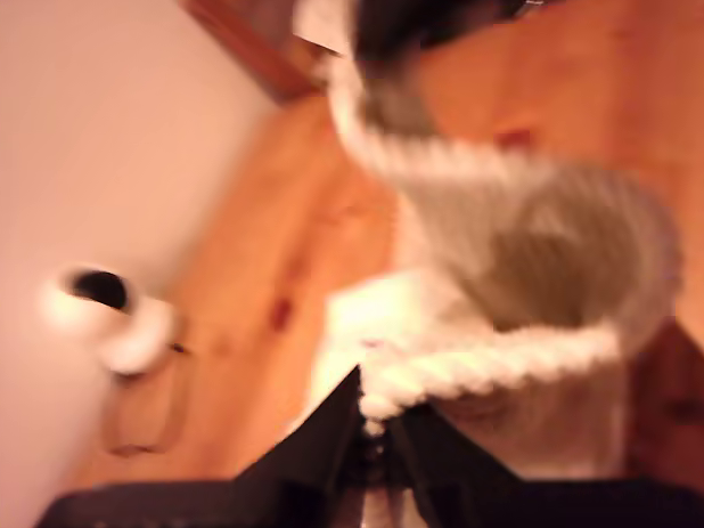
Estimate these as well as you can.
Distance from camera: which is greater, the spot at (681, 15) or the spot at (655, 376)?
the spot at (681, 15)
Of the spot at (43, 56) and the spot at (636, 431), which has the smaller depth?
the spot at (636, 431)
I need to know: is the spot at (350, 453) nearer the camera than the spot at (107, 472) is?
yes
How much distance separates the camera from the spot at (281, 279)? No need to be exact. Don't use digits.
fifty-one centimetres
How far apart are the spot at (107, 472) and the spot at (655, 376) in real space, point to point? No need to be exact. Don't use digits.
forty-nine centimetres
